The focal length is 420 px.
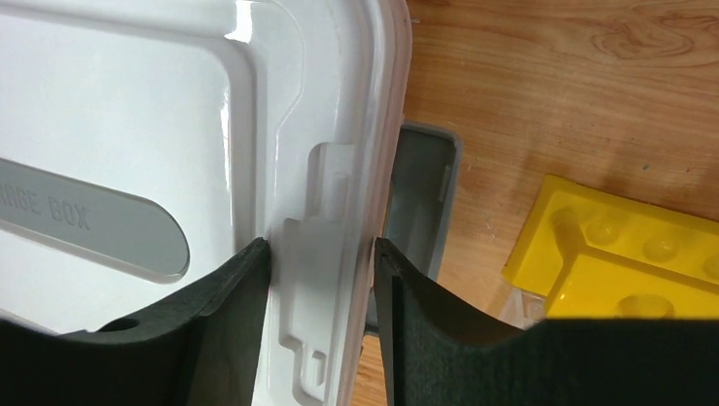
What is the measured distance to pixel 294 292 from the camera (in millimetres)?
138

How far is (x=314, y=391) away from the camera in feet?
0.505

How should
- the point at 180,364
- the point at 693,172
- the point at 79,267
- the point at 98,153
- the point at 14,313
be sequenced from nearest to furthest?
the point at 180,364, the point at 98,153, the point at 79,267, the point at 14,313, the point at 693,172

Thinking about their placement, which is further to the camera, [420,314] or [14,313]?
[14,313]

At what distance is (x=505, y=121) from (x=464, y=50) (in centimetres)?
5.0

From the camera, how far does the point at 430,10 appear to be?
0.242m

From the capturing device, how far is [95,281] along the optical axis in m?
0.174

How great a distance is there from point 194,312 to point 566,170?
242 millimetres

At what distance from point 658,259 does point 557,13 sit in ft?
0.500

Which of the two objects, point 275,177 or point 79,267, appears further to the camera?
point 79,267

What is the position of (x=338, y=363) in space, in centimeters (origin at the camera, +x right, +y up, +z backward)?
(-0.8, -5.6, -14.6)

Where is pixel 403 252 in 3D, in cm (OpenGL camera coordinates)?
(3.1, -3.5, -30.6)

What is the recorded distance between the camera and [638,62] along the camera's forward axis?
22.6 centimetres

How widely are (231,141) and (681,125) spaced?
0.240 meters

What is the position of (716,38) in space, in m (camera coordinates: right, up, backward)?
(0.177, 0.082, -0.214)

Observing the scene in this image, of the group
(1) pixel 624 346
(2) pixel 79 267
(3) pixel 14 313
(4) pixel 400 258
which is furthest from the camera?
(3) pixel 14 313

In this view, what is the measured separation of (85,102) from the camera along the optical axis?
0.453 ft

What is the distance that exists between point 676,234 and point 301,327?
0.224 m

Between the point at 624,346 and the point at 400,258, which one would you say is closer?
the point at 624,346

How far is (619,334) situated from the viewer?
0.035m

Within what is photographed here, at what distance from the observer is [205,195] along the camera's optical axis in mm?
140

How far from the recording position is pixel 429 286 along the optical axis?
3.86 inches

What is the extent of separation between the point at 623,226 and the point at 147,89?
25.6 centimetres
